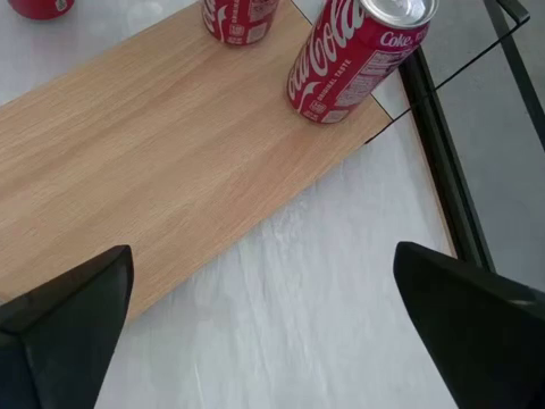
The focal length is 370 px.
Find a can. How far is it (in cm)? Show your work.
Position in the image: (239, 18)
Edges: (204, 22), (270, 22)
Apparent size = 270 - 204 = 66 px
Actual size ~ 5.7 cm
Depth = focal length * actual size / apparent size = 370 * 5.7 / 66 = 32.0 cm
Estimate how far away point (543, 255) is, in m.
1.346
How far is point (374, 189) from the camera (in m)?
0.372
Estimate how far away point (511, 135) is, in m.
1.438
